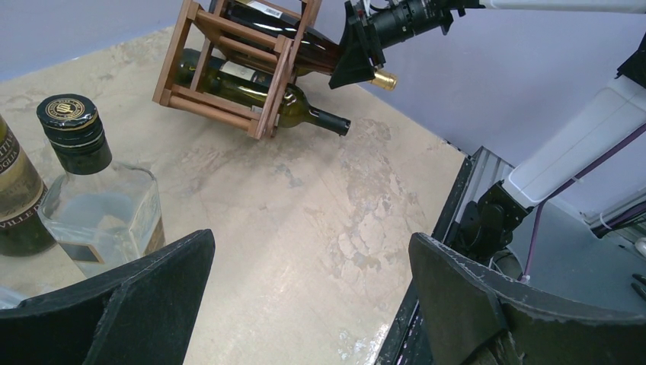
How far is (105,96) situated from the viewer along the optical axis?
1.819 feet

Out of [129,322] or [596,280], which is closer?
[129,322]

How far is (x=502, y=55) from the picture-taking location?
64.9cm

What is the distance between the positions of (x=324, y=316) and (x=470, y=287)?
0.393 metres

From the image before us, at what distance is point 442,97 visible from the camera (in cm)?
76.5

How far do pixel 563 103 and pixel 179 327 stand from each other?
77.4cm

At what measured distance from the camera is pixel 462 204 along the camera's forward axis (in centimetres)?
65.7

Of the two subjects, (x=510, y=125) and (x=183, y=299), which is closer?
(x=183, y=299)

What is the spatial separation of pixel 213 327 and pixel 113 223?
207 millimetres

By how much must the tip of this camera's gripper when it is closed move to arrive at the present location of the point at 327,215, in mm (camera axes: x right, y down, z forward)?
(9, 28, 398)

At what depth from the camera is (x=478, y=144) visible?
2.590 feet

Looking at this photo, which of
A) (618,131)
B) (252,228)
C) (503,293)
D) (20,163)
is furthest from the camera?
(252,228)

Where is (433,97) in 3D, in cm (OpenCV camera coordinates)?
(25.1, -20.4, 77.7)

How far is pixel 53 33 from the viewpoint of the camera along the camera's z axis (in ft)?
1.786

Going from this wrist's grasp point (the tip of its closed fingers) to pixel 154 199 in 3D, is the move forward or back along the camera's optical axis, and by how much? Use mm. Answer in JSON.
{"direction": "forward", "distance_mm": 144}

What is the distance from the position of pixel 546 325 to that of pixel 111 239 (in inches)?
11.40

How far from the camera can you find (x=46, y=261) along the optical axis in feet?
1.264

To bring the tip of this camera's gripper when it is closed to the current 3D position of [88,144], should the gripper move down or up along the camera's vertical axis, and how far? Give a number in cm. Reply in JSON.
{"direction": "up", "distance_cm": 4.9}

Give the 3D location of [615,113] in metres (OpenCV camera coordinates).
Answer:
(0.316, -0.077, 0.357)

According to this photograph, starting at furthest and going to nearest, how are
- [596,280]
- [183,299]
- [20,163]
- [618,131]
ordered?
1. [596,280]
2. [618,131]
3. [20,163]
4. [183,299]

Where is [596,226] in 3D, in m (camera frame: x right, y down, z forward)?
(0.592, 0.095, 0.713)

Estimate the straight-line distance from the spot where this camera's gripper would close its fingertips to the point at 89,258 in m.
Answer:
0.239

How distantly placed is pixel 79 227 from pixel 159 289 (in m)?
0.199

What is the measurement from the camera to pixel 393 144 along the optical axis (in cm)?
70.7

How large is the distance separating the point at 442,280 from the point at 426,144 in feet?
2.211

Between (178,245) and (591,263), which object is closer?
(178,245)

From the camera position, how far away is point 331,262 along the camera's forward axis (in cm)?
49.7
